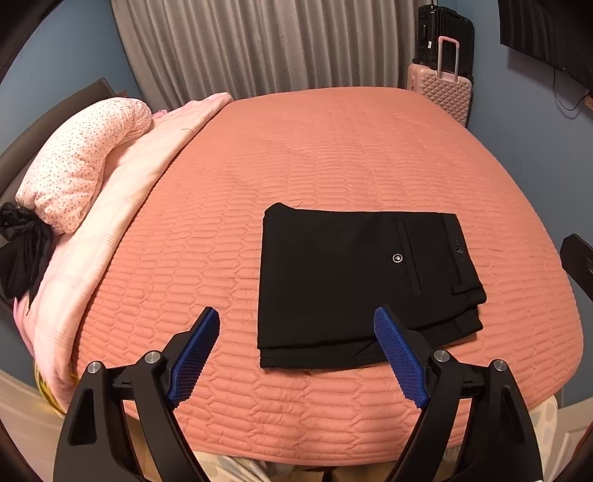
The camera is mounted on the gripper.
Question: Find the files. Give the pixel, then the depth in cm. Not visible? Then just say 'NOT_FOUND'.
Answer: NOT_FOUND

Question: If I'm looking through this camera, how far away is the black pants seen at [344, 282], in cm? Not visible? Then just say 'NOT_FOUND'.
Answer: 30.1

Question: Find a coral quilted bed and give the pixel. Not visible? Then just say 'NOT_FOUND'.
Answer: [333, 155]

